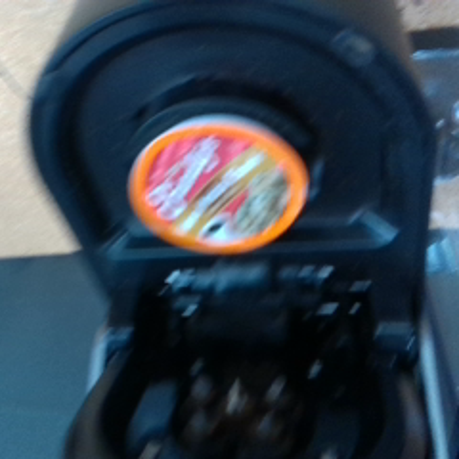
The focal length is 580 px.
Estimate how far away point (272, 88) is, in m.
0.160
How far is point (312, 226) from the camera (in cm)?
19.8
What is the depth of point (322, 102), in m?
0.161
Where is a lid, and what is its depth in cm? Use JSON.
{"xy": [186, 119], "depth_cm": 16.2}
